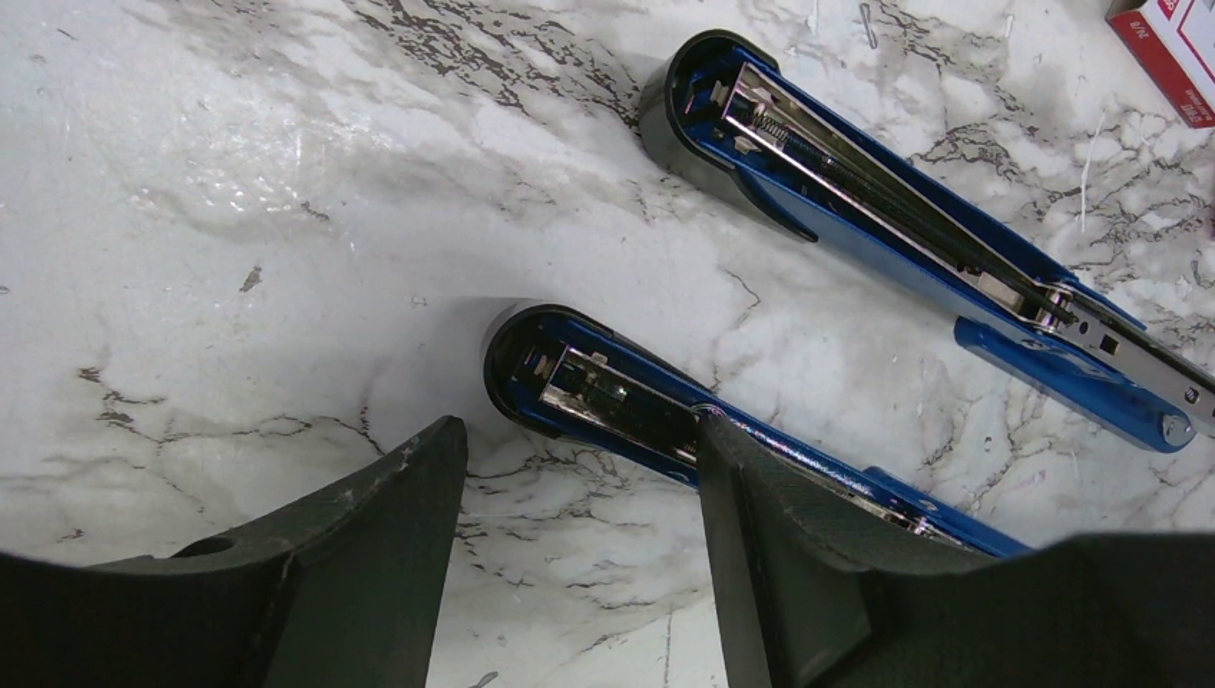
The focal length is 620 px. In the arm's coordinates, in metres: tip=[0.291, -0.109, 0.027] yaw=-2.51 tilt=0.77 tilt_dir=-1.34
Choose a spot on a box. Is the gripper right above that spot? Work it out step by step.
Box: pixel (1162, 27)
Spot straight below the gripper: (583, 429)
Gap right in the picture ≈ 0.202 m
Gap up in the picture ≈ 0.114 m
Picture right, in the arm's axes = (cos(yaw), sin(yaw)) = (cos(-2.51), sin(-2.51)) = (-0.807, -0.590)
Picture up, in the arm's axes = (-sin(yaw), cos(yaw)) = (0.590, -0.807)
Move = gap right * picture right + gap up * picture up = 0.202 * (-0.807, -0.590) + 0.114 * (0.590, -0.807) = (-0.096, -0.211) m
Goal = tip + move = (0.291, -0.109) + (-0.096, -0.211) = (0.195, -0.320) m
Length of the move = sqrt((-0.096)^2 + (-0.211)^2) = 0.232 m
Lined up (within 0.02 m)? 0.232 >= 0.02, so no
